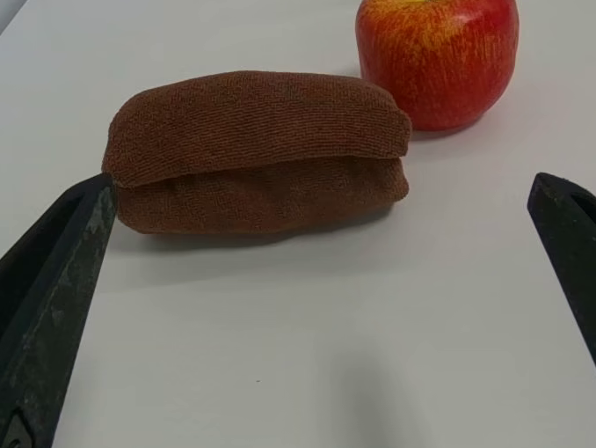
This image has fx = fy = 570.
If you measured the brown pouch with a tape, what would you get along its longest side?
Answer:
Around 11.7 cm
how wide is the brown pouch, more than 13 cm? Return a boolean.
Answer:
False
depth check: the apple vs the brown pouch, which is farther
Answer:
The apple
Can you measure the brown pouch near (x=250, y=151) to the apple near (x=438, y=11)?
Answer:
Around 11.0 cm
